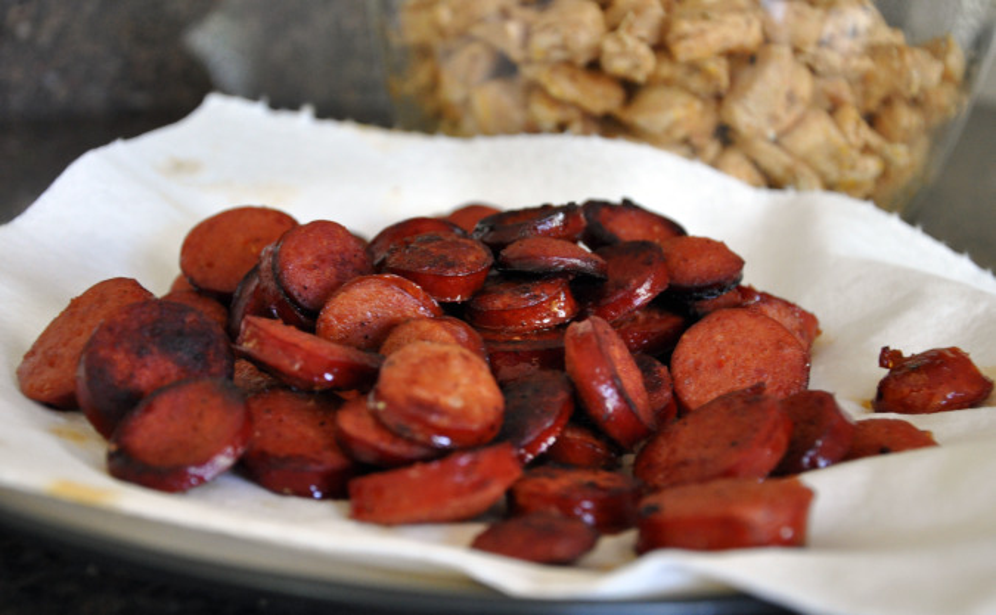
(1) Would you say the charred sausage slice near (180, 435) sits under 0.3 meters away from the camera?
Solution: yes
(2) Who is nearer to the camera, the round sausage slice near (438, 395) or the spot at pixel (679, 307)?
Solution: the round sausage slice near (438, 395)
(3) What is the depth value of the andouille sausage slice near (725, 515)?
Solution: 0.236 meters
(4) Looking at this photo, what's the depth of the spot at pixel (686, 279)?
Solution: 0.333 meters
